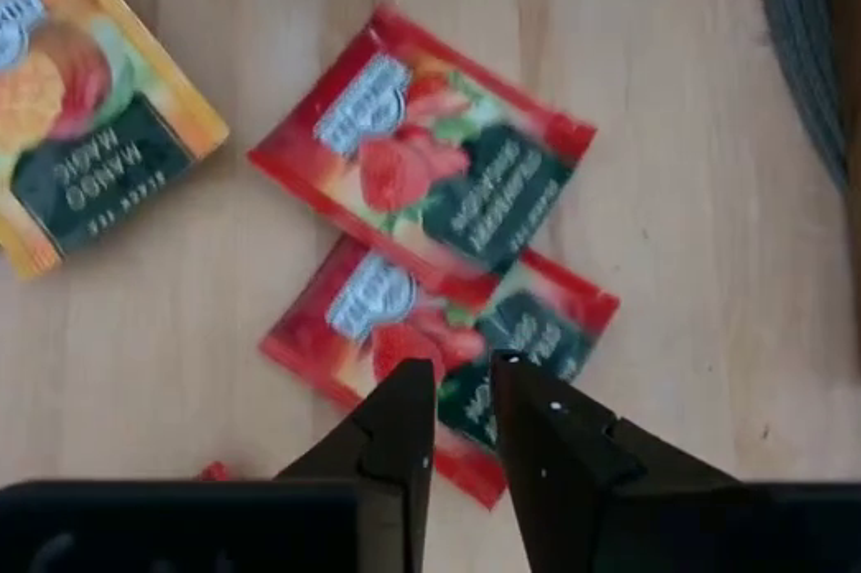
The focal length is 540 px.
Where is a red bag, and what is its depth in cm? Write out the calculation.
Position in the image: (422, 153)
Opposite edges: (322, 76), (538, 228)
Apparent size = sqrt((538 - 322)^2 + (228 - 76)^2) = 264 px
Physical size ≈ 7.3 cm
Distance = focal length * physical size / apparent size = 540 * 7.3 / 264 = 14.9 cm
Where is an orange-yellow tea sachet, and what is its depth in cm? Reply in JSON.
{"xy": [45, 104], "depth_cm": 13.7}
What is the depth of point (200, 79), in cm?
15.5
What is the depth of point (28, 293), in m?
0.15
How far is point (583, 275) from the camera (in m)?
0.15
